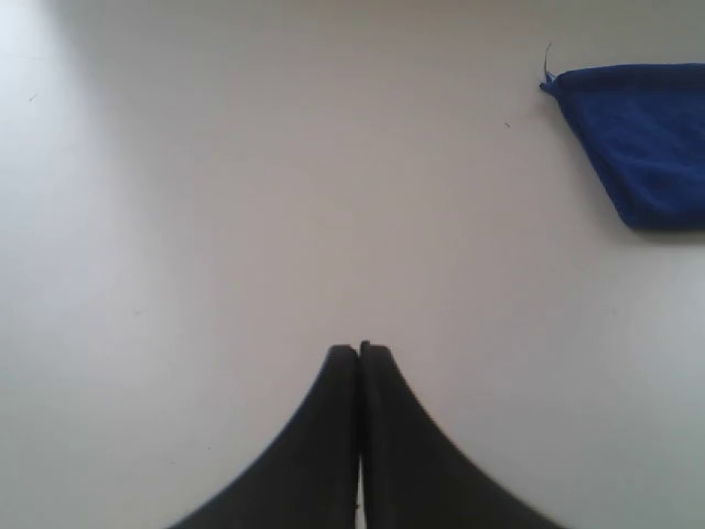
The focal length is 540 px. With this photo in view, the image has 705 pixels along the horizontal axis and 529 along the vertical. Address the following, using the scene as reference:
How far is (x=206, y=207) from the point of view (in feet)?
1.10

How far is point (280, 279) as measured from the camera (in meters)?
0.29

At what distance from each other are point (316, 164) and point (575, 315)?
0.609 ft

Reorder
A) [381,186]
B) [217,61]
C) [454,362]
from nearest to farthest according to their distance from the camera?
[454,362] < [381,186] < [217,61]

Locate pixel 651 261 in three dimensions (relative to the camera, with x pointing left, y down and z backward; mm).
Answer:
(-164, 12, -299)

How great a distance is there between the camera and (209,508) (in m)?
0.06

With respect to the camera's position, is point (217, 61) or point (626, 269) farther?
point (217, 61)

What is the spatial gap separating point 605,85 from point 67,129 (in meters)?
0.40

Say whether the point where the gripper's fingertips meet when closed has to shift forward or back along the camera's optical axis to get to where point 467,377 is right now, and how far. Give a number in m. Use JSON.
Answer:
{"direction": "forward", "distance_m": 0.129}

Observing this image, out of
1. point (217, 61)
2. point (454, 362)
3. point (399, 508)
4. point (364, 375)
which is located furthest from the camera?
point (217, 61)

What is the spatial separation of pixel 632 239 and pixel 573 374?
10.5 cm

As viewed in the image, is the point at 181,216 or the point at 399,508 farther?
the point at 181,216

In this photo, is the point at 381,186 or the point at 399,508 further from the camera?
the point at 381,186

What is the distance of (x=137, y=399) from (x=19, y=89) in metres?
0.32

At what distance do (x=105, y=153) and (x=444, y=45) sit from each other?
0.986 ft

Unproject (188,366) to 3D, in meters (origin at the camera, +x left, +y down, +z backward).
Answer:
(0.076, 0.060, -0.256)

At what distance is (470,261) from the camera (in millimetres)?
300

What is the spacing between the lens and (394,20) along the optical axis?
20.91 inches

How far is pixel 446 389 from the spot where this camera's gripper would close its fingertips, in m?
0.14

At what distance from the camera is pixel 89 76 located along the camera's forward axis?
454 mm

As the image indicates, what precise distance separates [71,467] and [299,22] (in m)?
0.44

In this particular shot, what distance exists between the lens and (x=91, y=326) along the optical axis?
10.75 inches

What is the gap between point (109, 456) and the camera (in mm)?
226

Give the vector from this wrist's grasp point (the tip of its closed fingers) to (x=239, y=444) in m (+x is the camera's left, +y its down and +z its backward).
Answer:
(0.049, 0.055, -0.110)

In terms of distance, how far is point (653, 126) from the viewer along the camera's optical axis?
0.37m

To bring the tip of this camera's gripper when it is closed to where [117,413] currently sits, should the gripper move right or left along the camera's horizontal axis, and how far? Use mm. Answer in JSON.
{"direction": "left", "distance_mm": 104}

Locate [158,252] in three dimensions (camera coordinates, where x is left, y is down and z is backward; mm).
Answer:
(109, 8, -309)
